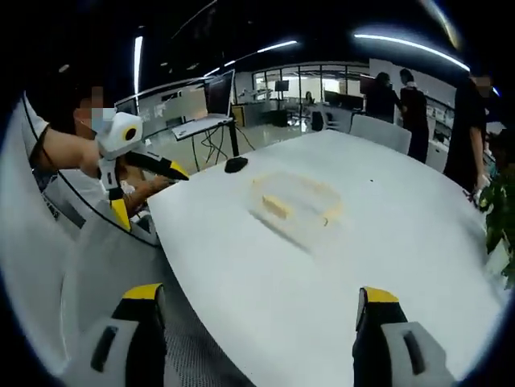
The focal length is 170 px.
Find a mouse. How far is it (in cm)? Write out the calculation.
Position in the image: (236, 164)
Opposite edges: (224, 168), (248, 160)
Size in pixels = sqrt((248 - 224)^2 + (168 - 160)^2) = 25 px
Actual size: about 9.3 cm
Distance = focal length * actual size / size in pixels = 170 * 9.3 / 25 = 63.2 cm
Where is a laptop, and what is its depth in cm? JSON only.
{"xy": [211, 101], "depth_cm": 83.2}
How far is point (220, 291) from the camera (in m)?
0.245
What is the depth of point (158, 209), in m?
0.445
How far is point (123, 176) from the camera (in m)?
0.254
